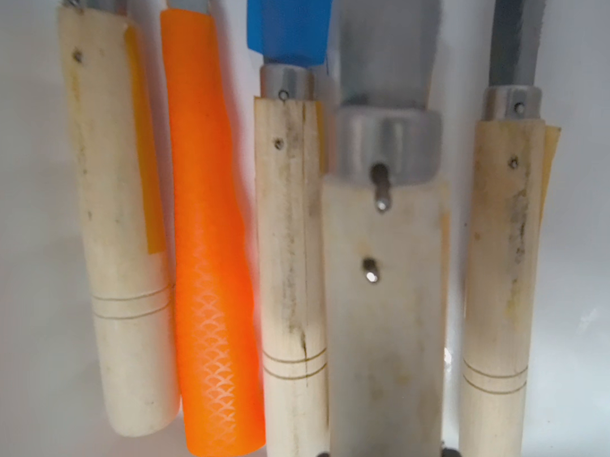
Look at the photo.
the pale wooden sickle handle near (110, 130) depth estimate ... 4.5 inches
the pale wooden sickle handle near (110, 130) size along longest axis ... 5.1 inches
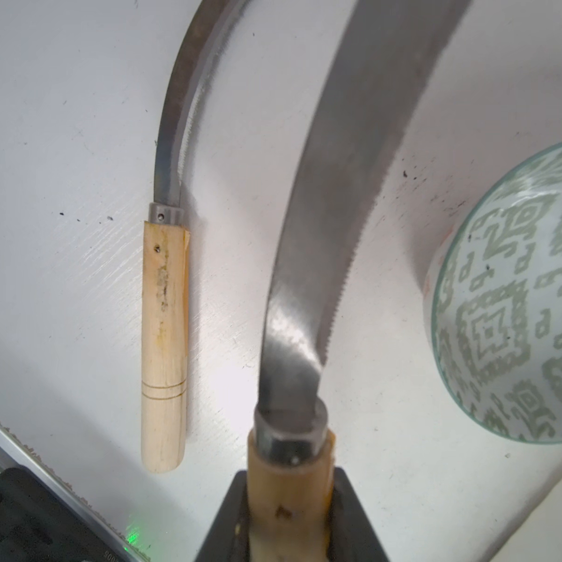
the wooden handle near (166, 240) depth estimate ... 6.1 inches
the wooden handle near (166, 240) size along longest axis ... 5.0 inches
